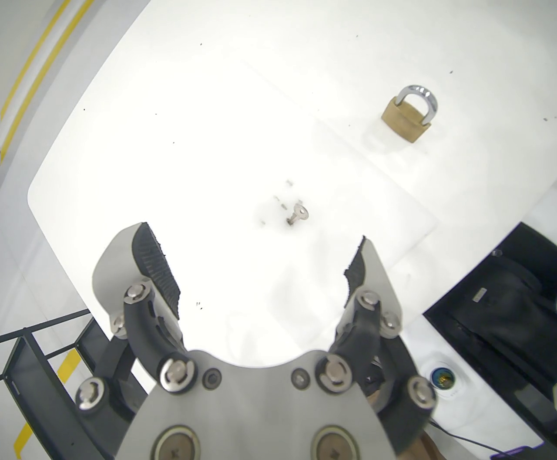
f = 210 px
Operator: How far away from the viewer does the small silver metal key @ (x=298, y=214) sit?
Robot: approx. 24.6 cm
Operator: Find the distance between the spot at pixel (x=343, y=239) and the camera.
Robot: approx. 23.8 cm
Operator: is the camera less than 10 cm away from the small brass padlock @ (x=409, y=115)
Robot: no
